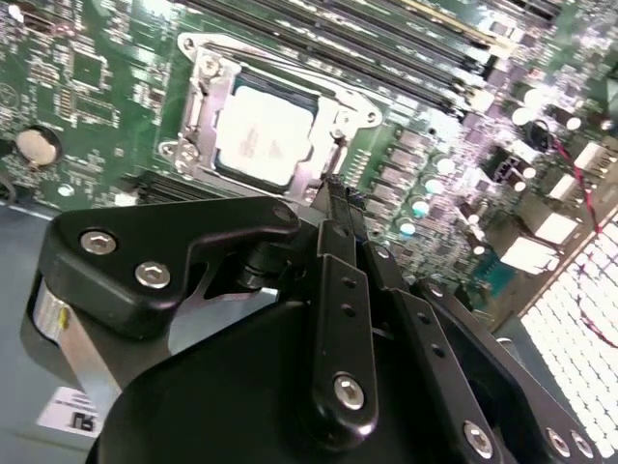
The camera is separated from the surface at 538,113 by 18.8 centimetres.
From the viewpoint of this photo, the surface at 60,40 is 18.0 centimetres away.
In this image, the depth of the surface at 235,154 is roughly 19.7 centimetres.
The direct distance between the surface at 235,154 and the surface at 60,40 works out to 9.7 centimetres.
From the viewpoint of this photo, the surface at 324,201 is 14.7 centimetres away.
